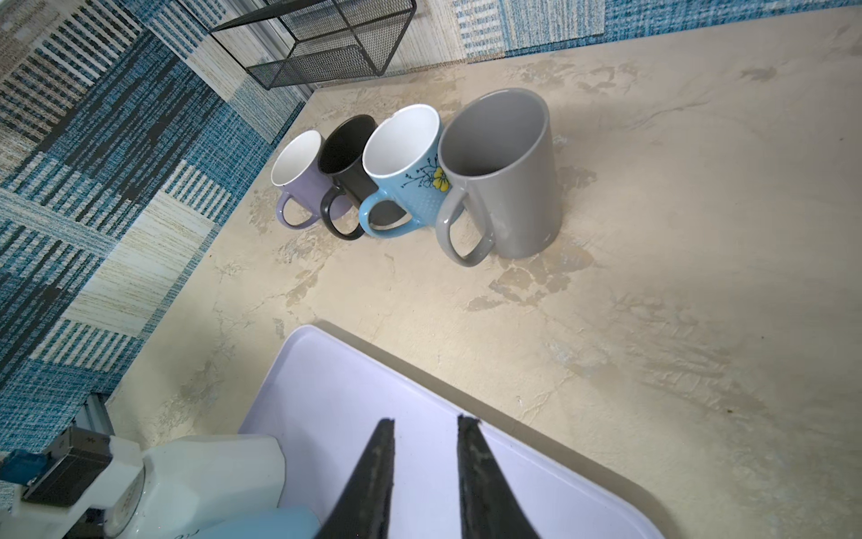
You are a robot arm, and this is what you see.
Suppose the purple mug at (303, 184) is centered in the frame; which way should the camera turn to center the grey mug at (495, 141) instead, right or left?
right
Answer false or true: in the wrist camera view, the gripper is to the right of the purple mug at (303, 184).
true
